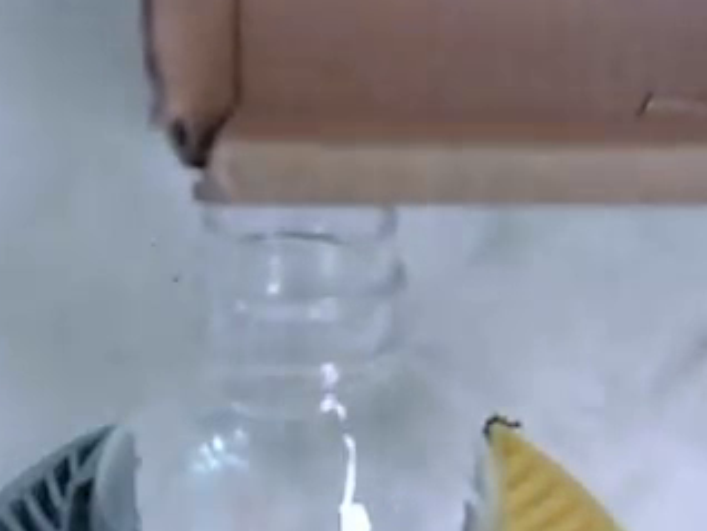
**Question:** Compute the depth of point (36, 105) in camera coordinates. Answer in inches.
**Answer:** About 5.0 in.

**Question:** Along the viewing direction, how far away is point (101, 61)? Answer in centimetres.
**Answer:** About 12.8 cm.

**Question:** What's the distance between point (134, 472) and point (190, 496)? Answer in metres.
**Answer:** About 0.011 m.

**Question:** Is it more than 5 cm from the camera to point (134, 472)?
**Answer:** Yes.

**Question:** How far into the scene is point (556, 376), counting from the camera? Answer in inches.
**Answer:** About 5.5 in.

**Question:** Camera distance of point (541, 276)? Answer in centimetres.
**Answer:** About 13.6 cm.

